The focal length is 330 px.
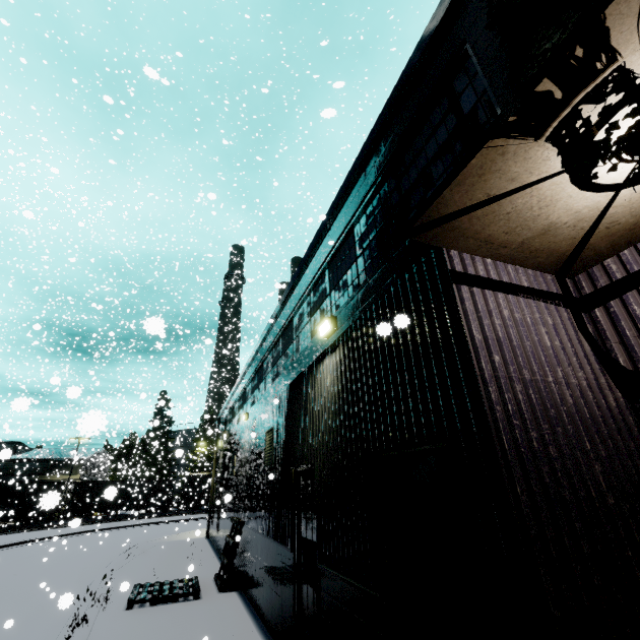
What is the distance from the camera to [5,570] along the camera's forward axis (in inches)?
622

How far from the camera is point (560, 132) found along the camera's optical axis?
7.43 feet

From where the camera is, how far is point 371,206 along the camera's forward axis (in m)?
5.54

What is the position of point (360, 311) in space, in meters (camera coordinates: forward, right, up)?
(5.10, 0.63, 0.14)

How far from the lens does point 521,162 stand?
101 inches

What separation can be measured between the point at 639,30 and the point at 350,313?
4091 millimetres

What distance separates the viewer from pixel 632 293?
3.53 m

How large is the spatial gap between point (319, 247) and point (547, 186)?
5.07 m

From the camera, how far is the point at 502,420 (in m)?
2.72

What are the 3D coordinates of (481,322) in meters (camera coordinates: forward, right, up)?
(3.16, 1.56, -0.02)

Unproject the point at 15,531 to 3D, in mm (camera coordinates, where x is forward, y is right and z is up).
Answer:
(30909, -28924, -20108)

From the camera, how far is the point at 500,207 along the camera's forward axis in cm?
298

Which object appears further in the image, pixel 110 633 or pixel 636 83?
pixel 110 633

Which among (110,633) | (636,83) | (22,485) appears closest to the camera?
(636,83)

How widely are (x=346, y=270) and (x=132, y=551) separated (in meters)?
20.8

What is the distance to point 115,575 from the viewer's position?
1288 centimetres

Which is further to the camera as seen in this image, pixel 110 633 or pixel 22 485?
pixel 22 485

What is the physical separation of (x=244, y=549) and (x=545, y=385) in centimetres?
1137

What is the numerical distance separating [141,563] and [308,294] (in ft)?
51.2

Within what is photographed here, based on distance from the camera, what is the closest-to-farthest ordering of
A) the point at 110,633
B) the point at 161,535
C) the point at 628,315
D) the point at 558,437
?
the point at 558,437 → the point at 628,315 → the point at 110,633 → the point at 161,535

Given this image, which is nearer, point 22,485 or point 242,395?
point 242,395

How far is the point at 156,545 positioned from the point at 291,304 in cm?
1954

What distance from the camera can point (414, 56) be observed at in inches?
167
